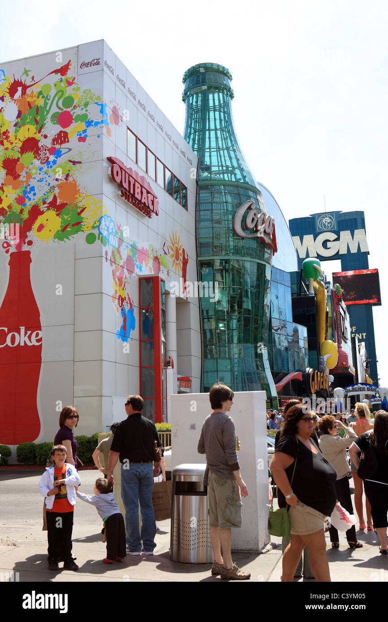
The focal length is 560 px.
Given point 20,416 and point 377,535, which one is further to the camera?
point 20,416

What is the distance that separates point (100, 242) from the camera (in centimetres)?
2162

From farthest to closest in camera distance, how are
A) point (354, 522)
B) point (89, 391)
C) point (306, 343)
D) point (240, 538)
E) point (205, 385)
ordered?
1. point (306, 343)
2. point (205, 385)
3. point (89, 391)
4. point (240, 538)
5. point (354, 522)

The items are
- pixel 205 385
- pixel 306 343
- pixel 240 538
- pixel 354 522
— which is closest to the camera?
pixel 354 522

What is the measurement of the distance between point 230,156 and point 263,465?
105ft

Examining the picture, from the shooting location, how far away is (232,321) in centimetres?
3384

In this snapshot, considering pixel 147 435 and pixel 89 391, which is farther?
pixel 89 391

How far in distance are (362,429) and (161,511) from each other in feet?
11.8

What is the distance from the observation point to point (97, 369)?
20984 millimetres

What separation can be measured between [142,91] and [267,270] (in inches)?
558

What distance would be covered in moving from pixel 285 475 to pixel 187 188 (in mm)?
30162

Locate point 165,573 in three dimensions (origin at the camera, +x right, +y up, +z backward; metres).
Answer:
(-0.30, -2.77, -5.88)

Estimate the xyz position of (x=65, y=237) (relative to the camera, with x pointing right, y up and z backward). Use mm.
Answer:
(-5092, 2924, -22062)

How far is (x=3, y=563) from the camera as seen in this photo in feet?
20.3

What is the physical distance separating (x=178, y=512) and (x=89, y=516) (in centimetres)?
430

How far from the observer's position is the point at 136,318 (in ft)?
79.8

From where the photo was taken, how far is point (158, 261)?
90.2ft

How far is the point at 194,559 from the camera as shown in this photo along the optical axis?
20.7 feet

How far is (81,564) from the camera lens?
6312mm

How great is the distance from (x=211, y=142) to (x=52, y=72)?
15.5 meters

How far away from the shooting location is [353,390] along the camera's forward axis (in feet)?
152

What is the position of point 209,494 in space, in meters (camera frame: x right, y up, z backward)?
(0.17, -1.95, -5.93)

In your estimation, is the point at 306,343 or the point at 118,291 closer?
the point at 118,291
